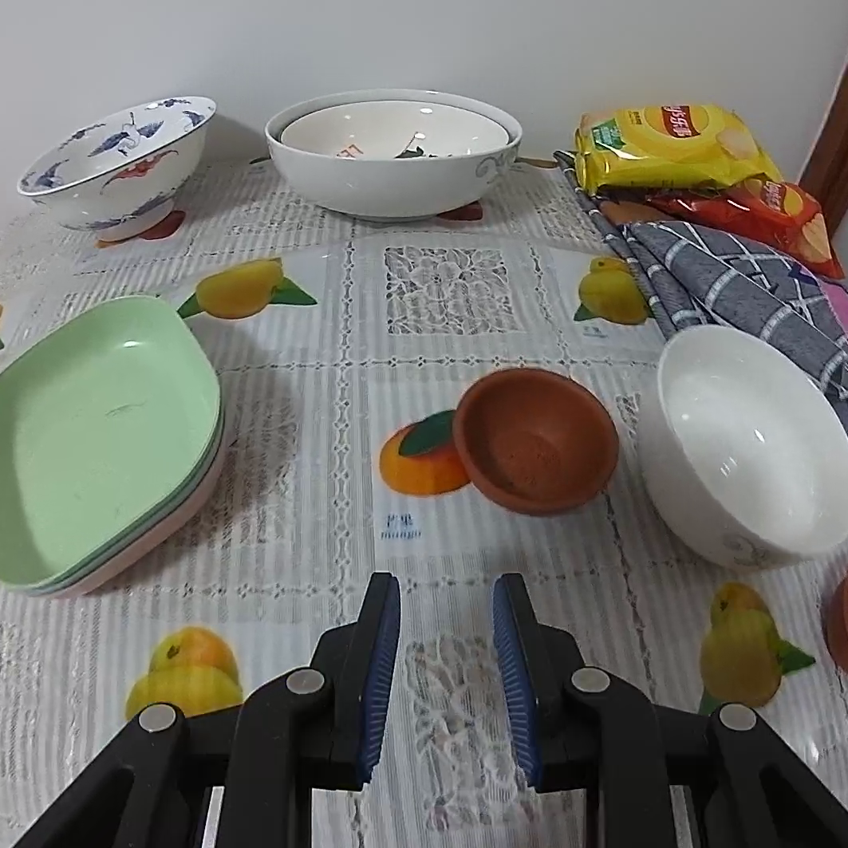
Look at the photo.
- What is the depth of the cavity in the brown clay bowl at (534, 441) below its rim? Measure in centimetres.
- Approximately 2.0 cm
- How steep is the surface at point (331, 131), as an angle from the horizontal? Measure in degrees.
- Approximately 58 deg
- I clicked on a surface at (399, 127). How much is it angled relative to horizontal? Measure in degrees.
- Approximately 54 deg
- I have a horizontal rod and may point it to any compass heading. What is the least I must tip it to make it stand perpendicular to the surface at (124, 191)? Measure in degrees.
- Approximately 21 deg
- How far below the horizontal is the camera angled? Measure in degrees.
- Approximately 54 deg
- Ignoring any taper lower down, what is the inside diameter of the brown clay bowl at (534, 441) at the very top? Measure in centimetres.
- Approximately 6.3 cm
